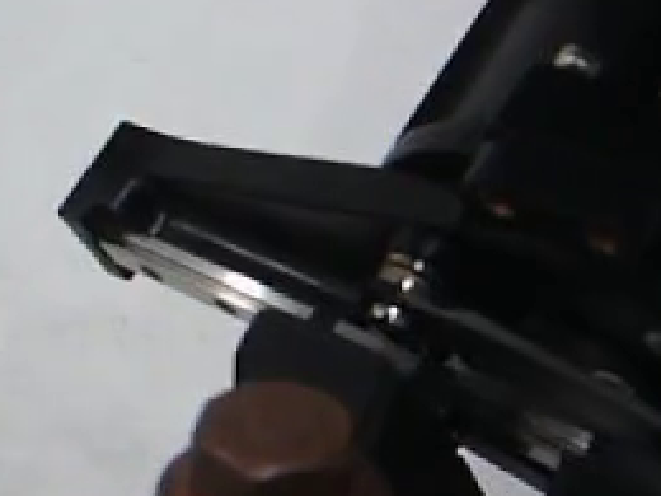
Which object has the greater depth, point (222, 153) or point (463, 260)? -> Point (222, 153).
Distance from camera: which is greater, point (387, 49) or point (382, 375)? -> Point (387, 49).
is the camera less than 8 cm away from point (519, 258)
True or false? -> False.
Given point (491, 47) and point (293, 49), return the one closer to the camera. -> Point (491, 47).
How much distance lies between point (491, 47) and point (382, 375), point to point? I need it in cm. Round it. -> 5 cm.
